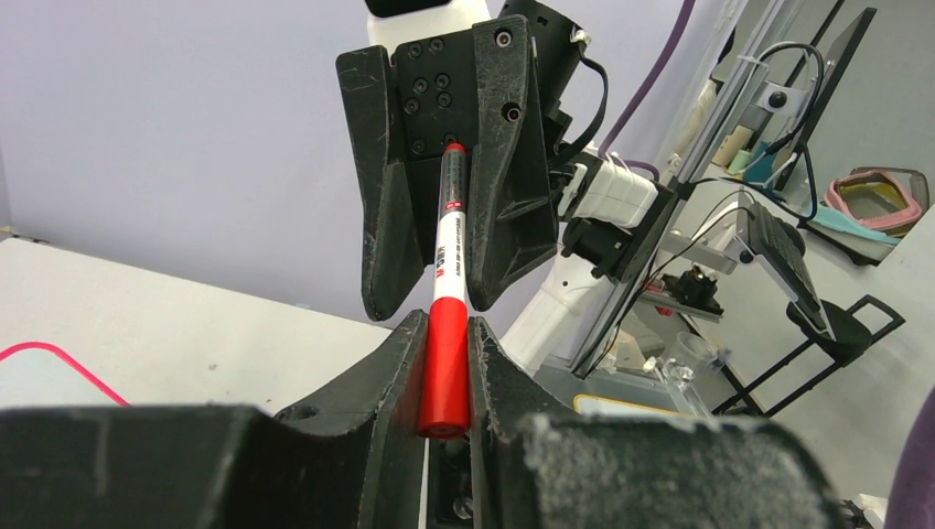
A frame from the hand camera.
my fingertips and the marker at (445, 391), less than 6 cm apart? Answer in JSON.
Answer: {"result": true}
